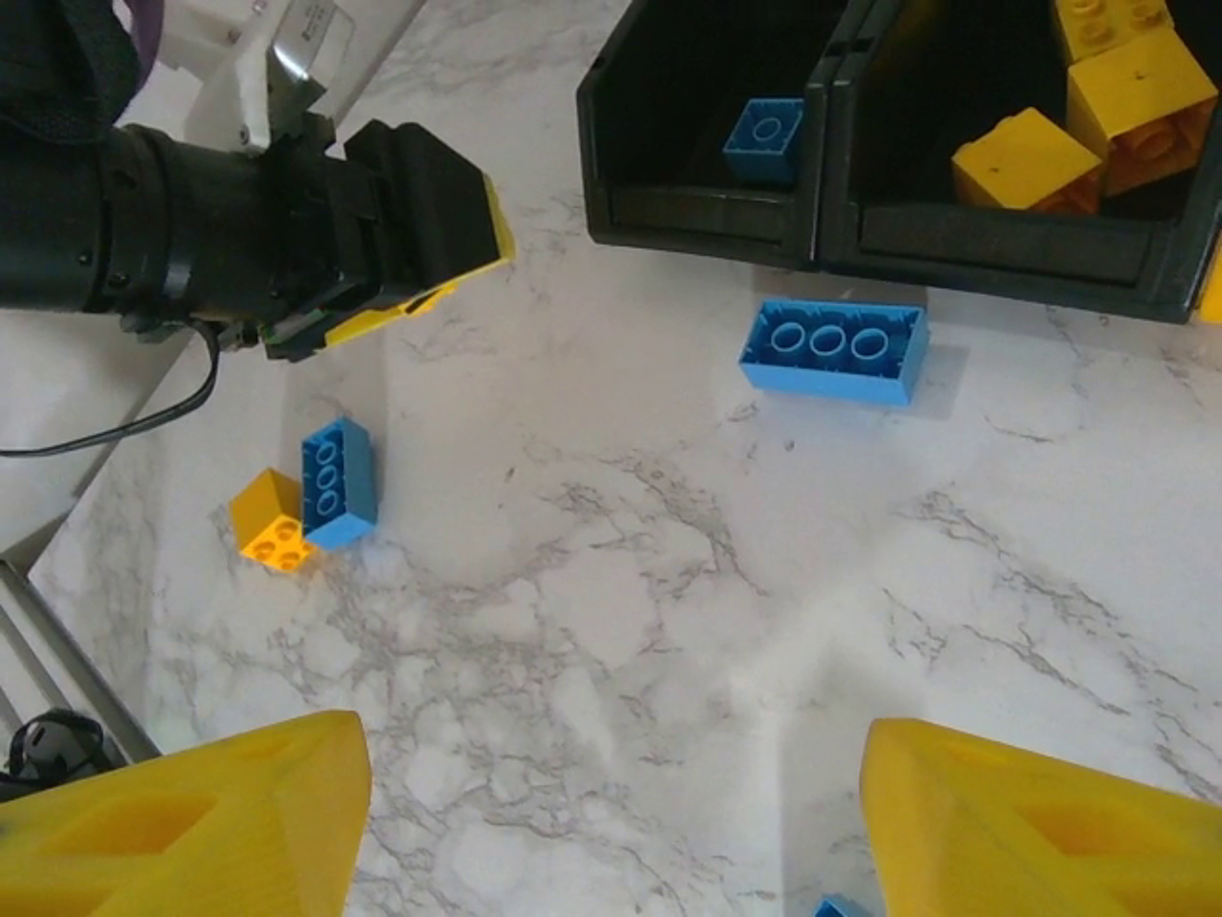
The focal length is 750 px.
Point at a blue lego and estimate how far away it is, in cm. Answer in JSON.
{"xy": [854, 352], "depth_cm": 27.6}
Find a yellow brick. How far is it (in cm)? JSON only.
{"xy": [1142, 100], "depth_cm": 25.0}
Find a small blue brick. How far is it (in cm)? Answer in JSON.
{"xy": [337, 457], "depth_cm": 39.4}
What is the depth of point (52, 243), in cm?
19.8
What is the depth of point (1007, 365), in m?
0.269
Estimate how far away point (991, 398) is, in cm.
26.7
